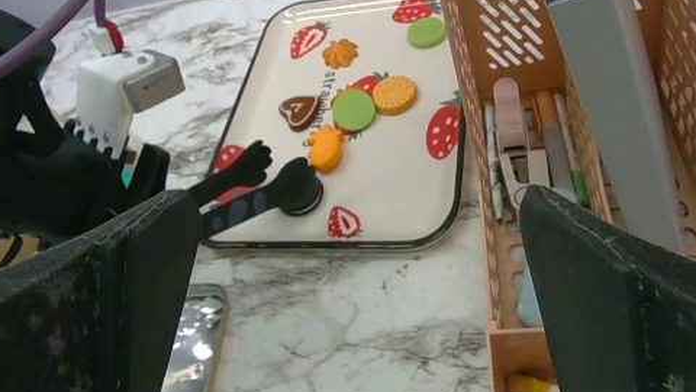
Input: Picture-wise, does getting the green cookie at pixel (353, 108) to the grey folder require moving it down or up?
Output: up
Input: Is the straight-line distance from the robot's fingertips to the orange fish cookie at pixel (395, 93) at most 0.24 m? True or false?
Output: false
Input: Is the green cookie at pixel (353, 108) to the right of the robot's fingers? True or false?
Output: false
Input: Seen from the wrist camera, is moving the orange fish cookie at pixel (395, 93) toward the grey folder a move to the right or to the left?
Output: right
